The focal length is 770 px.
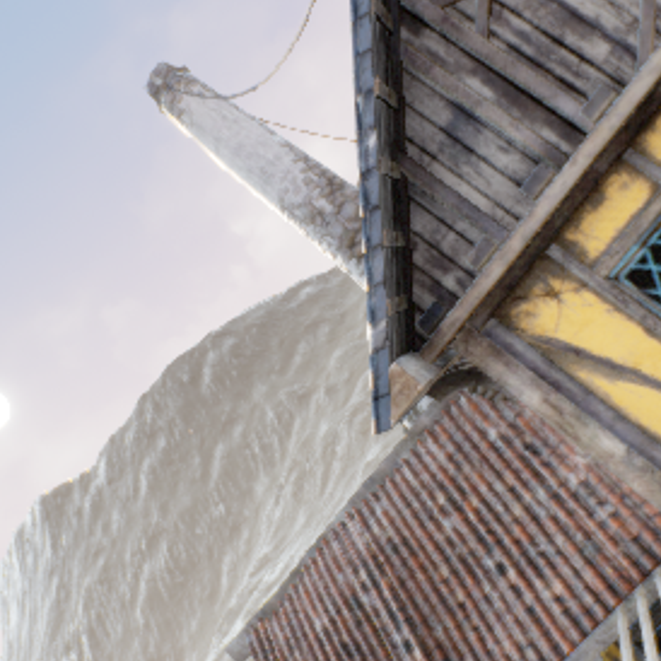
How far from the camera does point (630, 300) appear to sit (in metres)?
5.36

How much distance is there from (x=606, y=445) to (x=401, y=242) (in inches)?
80.9

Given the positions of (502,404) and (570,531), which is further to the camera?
(502,404)

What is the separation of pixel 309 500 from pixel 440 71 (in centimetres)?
7503

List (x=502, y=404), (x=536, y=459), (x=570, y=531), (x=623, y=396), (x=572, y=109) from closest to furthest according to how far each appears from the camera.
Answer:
(x=572, y=109)
(x=623, y=396)
(x=570, y=531)
(x=536, y=459)
(x=502, y=404)

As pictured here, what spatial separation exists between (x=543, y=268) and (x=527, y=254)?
0.16m

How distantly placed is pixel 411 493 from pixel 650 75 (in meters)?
7.18

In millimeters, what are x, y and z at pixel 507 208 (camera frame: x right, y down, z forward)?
(1208, -828, 5330)

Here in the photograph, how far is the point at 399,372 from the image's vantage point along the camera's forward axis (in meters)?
5.00

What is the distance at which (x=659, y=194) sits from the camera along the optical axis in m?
5.25

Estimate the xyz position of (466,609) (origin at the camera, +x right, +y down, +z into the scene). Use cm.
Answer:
(173, 353, 976)

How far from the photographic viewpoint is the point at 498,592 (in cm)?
945

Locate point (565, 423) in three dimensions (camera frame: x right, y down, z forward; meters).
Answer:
(1.70, 0.67, 5.62)

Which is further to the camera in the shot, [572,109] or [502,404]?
[502,404]

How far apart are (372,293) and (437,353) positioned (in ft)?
2.69

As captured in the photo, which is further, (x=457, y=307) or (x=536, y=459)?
(x=536, y=459)

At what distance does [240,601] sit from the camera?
232 feet

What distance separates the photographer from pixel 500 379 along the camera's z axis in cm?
573

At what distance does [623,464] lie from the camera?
18.1 feet

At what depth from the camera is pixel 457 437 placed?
10731 mm

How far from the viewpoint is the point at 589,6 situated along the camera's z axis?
16.6 ft

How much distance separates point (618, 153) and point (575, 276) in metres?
0.86

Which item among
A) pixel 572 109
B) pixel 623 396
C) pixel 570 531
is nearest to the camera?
pixel 572 109
